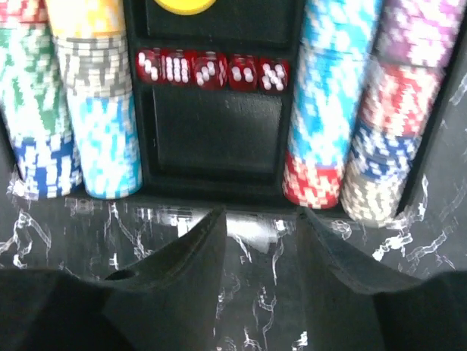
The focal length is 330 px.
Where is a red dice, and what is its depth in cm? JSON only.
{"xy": [242, 66], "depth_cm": 20.2}
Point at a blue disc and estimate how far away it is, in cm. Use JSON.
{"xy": [104, 121], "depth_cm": 20.1}
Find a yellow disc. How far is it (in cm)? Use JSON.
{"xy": [184, 1], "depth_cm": 19.6}
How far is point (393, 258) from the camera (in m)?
0.31
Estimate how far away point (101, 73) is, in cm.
18.8
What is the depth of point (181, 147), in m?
0.25
